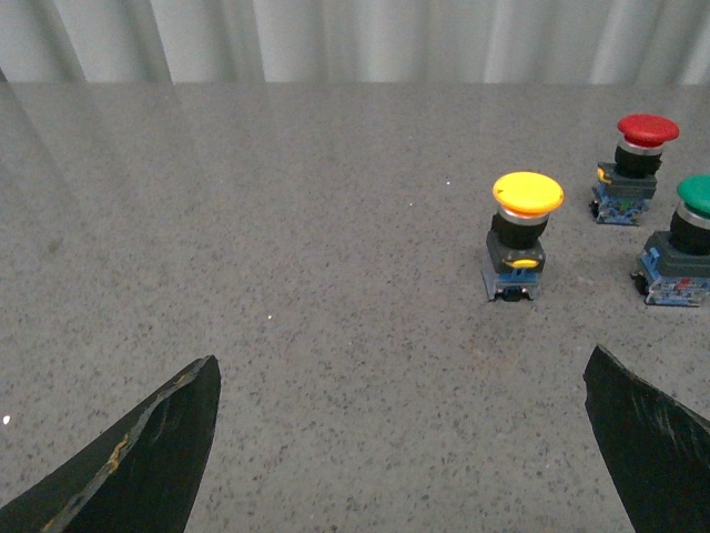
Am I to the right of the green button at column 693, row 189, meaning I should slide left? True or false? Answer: False
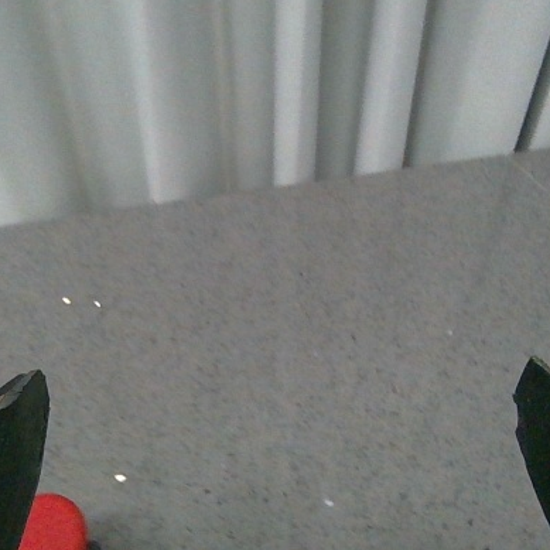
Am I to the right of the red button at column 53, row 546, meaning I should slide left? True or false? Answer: True
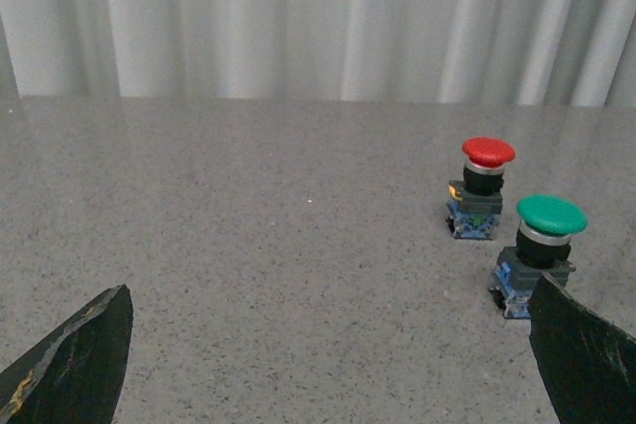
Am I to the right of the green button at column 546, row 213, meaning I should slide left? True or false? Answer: False
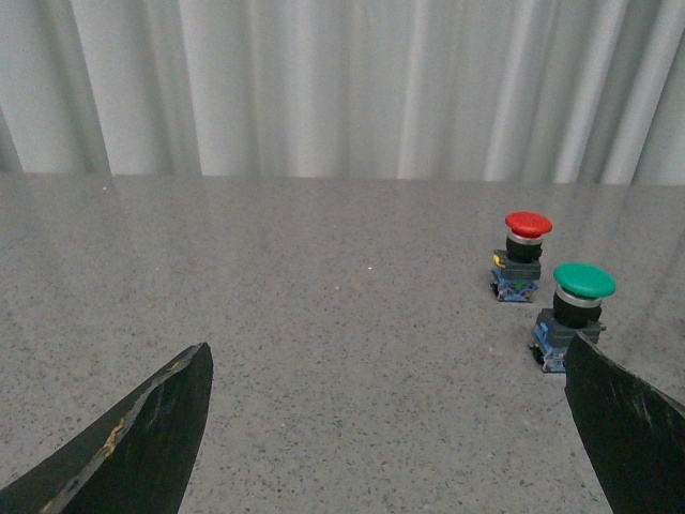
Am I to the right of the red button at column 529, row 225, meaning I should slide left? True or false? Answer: False
